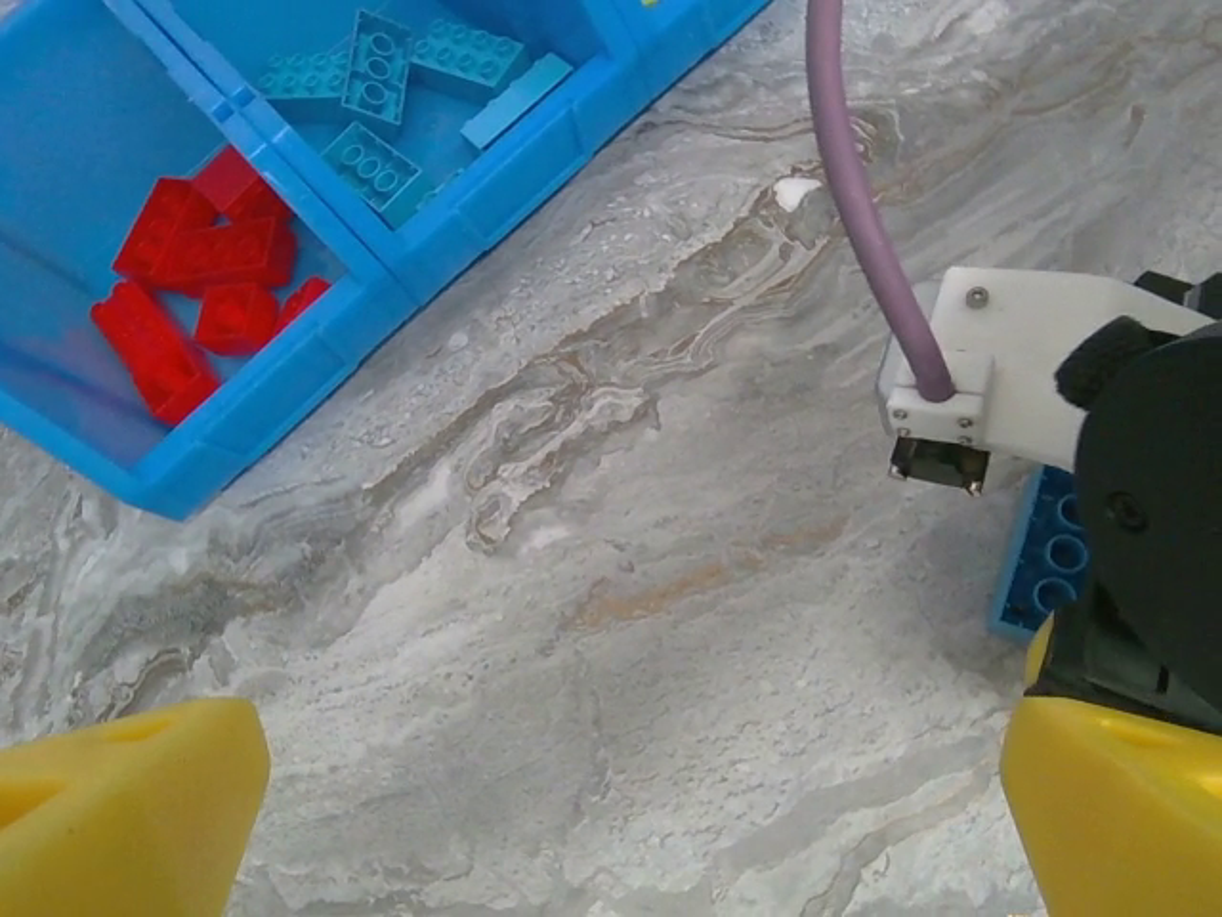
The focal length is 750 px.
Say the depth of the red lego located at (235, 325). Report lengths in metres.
0.387 metres
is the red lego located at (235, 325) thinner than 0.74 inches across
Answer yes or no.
No
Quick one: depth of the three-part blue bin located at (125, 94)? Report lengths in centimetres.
41.4 centimetres
